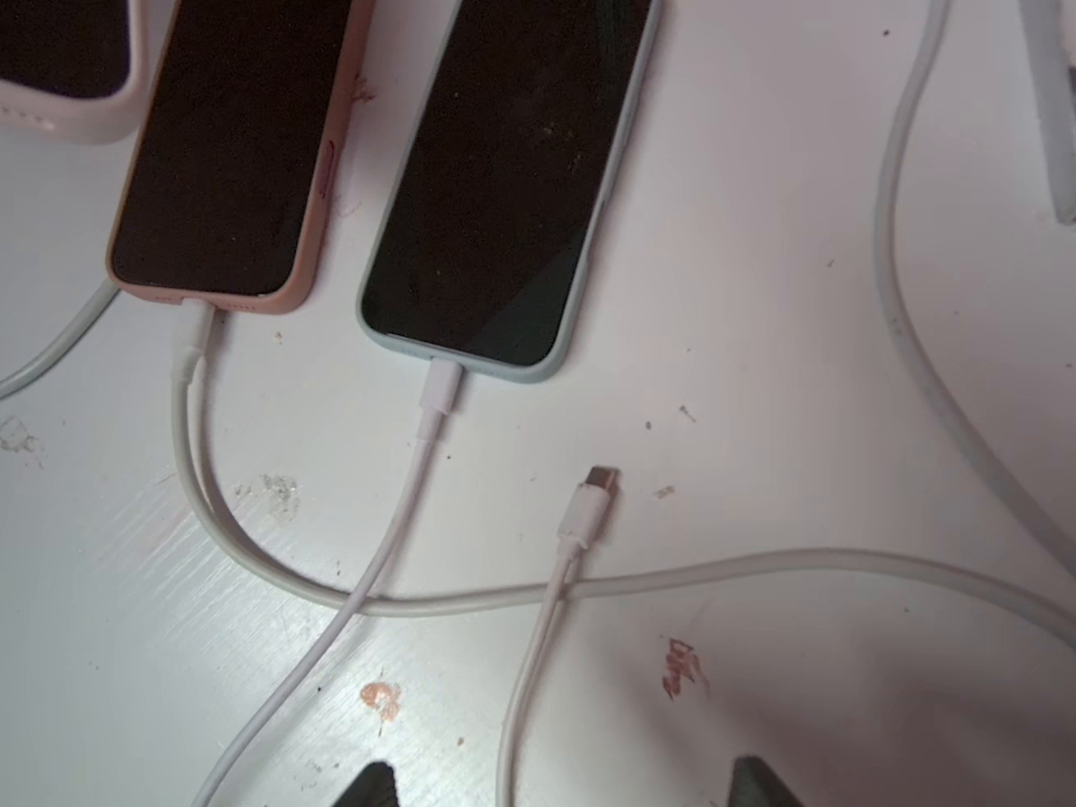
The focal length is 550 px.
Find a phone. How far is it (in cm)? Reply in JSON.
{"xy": [508, 170], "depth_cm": 19.2}
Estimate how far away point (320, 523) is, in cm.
18.6
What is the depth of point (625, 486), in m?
0.18
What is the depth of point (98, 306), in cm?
21.0
